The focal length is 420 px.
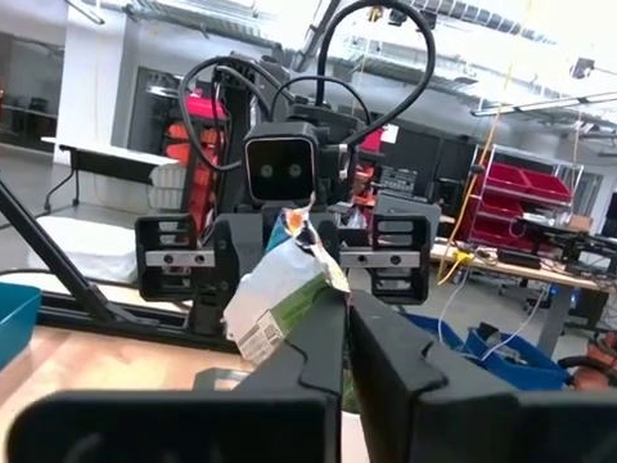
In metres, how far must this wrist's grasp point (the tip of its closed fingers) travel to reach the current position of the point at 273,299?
0.019

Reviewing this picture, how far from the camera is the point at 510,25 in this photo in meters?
3.832

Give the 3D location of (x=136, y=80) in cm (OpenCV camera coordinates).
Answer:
(-206.1, -181.1, 498.1)

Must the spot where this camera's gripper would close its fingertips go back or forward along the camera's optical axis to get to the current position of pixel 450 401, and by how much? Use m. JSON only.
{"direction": "back", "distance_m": 0.057}

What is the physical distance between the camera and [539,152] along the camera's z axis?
16.313ft

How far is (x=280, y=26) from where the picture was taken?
4.583m

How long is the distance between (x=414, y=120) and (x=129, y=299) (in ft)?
15.475

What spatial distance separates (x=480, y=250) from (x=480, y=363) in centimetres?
71.7

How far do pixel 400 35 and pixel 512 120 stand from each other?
1679 mm

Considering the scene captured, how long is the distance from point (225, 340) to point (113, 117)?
5160 millimetres

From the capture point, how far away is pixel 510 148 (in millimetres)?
4942

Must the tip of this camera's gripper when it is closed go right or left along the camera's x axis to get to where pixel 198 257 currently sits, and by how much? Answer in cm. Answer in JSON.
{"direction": "left", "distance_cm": 8.1}

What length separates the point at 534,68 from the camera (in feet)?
14.681

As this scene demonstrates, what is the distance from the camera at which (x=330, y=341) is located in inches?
2.91

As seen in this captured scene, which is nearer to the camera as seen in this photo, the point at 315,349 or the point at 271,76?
the point at 315,349

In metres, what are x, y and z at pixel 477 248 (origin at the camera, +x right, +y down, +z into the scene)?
(1.034, 0.107, 2.561)

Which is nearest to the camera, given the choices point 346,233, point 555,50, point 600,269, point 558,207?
point 346,233

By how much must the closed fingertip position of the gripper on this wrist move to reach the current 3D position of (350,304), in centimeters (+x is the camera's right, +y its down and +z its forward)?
(0.0, -0.3, -1.3)

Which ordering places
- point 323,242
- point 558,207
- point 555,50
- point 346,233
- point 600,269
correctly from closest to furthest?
point 323,242, point 346,233, point 600,269, point 555,50, point 558,207

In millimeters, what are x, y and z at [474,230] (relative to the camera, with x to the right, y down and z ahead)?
(1772, -5, 4460)

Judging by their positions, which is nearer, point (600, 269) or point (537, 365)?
point (537, 365)

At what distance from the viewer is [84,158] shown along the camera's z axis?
13.364 feet

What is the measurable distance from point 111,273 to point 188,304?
113.5cm

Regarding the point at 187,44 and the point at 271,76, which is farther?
the point at 187,44

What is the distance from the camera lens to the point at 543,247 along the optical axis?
3600 mm

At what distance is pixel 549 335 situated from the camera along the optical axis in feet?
9.355

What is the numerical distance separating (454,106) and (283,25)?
216.3 cm
